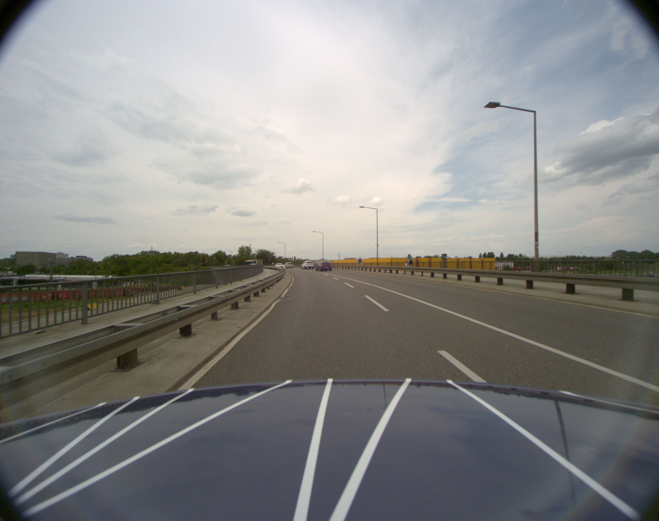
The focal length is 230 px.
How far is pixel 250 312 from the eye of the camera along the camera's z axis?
7.46 metres

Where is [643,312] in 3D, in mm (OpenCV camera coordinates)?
(7423, 1158, 5491)

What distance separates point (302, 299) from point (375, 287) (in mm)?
4673

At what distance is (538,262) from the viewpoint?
11.4 metres

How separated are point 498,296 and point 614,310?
2954 millimetres

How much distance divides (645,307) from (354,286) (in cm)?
1066

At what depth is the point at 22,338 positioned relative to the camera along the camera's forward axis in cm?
467

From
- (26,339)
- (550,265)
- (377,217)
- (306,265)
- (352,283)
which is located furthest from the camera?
(306,265)

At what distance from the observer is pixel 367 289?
486 inches

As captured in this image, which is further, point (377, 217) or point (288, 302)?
point (377, 217)

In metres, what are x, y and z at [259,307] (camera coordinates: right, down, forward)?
(-2.56, 1.61, 8.35)

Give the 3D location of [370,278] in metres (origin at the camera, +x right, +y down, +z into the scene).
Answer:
(3.39, 1.27, 19.53)

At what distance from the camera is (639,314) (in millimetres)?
5397

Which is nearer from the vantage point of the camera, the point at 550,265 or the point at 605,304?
the point at 605,304

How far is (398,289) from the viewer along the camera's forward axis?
11.9m

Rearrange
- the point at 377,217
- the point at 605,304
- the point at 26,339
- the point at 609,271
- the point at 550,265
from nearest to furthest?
1. the point at 26,339
2. the point at 605,304
3. the point at 609,271
4. the point at 550,265
5. the point at 377,217

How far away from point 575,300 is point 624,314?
1.55m

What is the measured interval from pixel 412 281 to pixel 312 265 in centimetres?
3246

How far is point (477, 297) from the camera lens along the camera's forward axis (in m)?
8.91

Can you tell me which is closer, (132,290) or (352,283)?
(132,290)

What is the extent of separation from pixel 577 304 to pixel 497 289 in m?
3.11

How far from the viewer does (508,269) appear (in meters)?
12.7

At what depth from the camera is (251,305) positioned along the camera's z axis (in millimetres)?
8504
